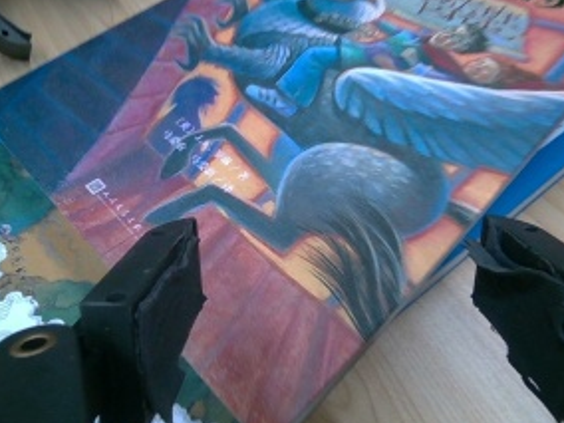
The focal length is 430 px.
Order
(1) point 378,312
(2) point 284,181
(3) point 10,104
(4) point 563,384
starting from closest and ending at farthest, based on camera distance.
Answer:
(4) point 563,384 → (1) point 378,312 → (2) point 284,181 → (3) point 10,104

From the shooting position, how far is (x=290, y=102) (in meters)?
0.164

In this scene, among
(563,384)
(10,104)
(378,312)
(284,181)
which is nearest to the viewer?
(563,384)

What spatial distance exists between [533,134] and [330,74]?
77mm

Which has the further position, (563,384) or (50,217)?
(50,217)

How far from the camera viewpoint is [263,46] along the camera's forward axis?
7.15 inches

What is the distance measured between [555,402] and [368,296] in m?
0.059

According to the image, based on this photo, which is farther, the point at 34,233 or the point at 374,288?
the point at 34,233

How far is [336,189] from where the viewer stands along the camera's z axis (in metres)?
0.143

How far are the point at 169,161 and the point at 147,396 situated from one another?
0.320ft

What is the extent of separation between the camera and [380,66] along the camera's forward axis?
0.170 metres

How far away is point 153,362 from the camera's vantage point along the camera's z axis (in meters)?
0.070

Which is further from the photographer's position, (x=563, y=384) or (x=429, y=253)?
(x=429, y=253)

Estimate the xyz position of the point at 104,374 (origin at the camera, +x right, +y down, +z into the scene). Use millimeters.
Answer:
(-26, 24, 66)

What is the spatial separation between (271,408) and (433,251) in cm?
6.5

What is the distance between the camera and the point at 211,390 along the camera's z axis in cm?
12.5

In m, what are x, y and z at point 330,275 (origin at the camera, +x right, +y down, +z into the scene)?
(0.015, 0.019, 0.129)

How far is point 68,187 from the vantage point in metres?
0.147

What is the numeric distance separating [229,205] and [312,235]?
0.029 metres

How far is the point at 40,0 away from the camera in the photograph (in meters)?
0.287

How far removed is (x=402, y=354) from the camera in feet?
0.531

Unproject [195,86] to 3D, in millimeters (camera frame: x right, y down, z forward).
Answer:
(-34, -49, 171)
